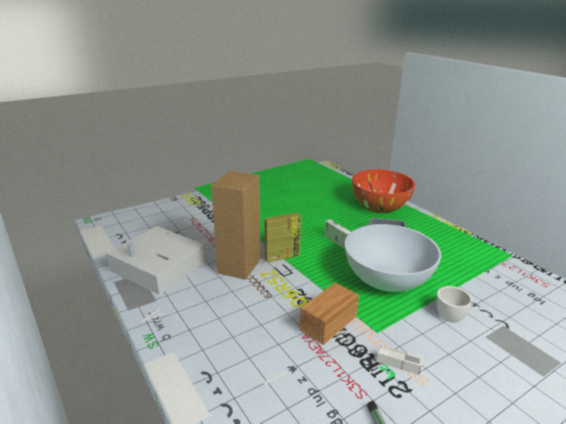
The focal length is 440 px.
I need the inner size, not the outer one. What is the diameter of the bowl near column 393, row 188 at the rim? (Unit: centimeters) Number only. 12.3
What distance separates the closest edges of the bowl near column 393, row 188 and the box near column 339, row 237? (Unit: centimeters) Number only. 11.0
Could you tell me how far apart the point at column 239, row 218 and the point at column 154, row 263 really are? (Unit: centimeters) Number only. 15.6
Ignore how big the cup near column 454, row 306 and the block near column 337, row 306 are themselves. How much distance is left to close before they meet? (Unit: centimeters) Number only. 11.4
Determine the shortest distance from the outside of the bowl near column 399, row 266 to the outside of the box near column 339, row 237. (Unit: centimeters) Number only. 3.4
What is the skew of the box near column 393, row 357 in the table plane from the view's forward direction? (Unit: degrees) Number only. 67
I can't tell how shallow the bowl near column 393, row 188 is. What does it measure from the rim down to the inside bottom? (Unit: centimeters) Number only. 5.3
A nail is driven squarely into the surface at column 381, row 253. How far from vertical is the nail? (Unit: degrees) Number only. 45
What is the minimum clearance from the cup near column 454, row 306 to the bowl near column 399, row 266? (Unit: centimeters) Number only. 2.3
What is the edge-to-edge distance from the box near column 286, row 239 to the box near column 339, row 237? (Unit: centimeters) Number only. 7.7
